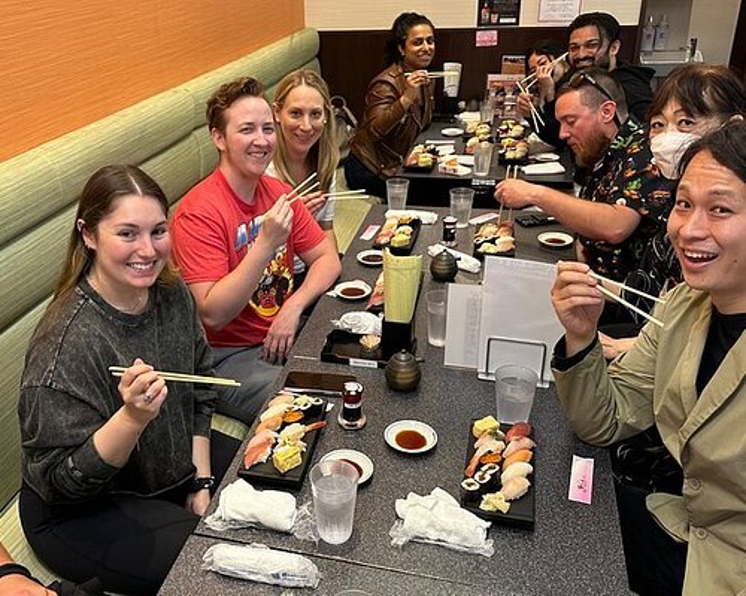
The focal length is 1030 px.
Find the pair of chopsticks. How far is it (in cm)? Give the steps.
Location: (182, 377)
Endpoints: (109, 370), (239, 383)
Span in pixels = √((239 - 109)² + (383 - 370)²) = 131 px
Real span ≈ 20.4 cm
Distance from the camera = focal length × real span / span in pixels = 1030 × 20.4 / 131 = 160.4 cm
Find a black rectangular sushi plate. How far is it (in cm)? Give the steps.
Location: (516, 507)
Endpoints: (469, 426), (527, 528)
Span in pixels = √((527 - 469)² + (528 - 426)²) = 117 px
Real span ≈ 16.5 cm
Distance from the camera = focal length × real span / span in pixels = 1030 × 16.5 / 117 = 145.3 cm
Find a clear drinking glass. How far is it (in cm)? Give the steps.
Location: (334, 499)
Endpoints: (333, 461), (334, 543)
Span in pixels = √((334 - 333)² + (543 - 461)²) = 82 px
Real span ≈ 11.4 cm
Distance from the camera = focal length × real span / span in pixels = 1030 × 11.4 / 82 = 143.2 cm
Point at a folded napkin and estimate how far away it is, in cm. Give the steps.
Location: (261, 565)
Endpoints: (203, 556), (318, 574)
Span in pixels = √((318 - 203)² + (574 - 556)²) = 116 px
Real span ≈ 15.6 cm
Distance from the camera = focal length × real span / span in pixels = 1030 × 15.6 / 116 = 138.5 cm
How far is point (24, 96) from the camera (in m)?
2.15
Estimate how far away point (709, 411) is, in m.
1.50
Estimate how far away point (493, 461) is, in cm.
154.8
